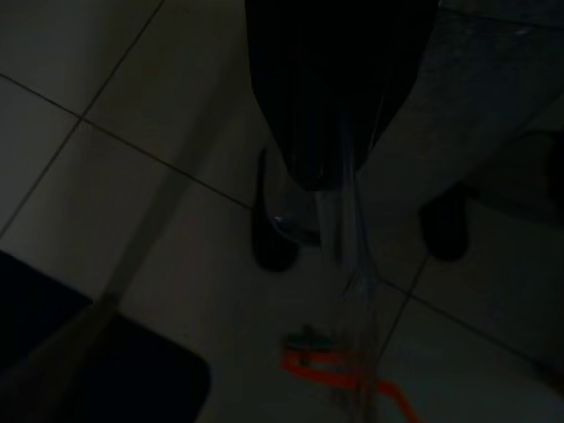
**Question:** Looking at this photo, what's the depth of the spot at pixel x=164, y=128? Give it in cm. Just the number.
**Answer:** 64.8

**Question:** How far does the spot at pixel x=348, y=422 lie from the point of view of this shot? Give it in cm. Just the number.
**Answer:** 59.1

**Question:** Are the camera and the spot at pixel x=94, y=146 separated by more than 30 cm?
**Answer:** Yes

**Question:** Along the viewing direction, how far away is the spot at pixel x=167, y=23? Give it in cm. Just the number.
**Answer:** 65.1

**Question:** Please report the distance between the lens and the spot at pixel x=47, y=161. Give it in cm. Just the number.
**Answer:** 66.0

**Question:** What's the camera's distance to the spot at pixel x=35, y=196? Give it in cm. Just the number.
**Answer:** 65.8

**Question:** What's the distance from my viewpoint to the spot at pixel x=130, y=239? Give it in cm. Just the number.
**Answer:** 64.5

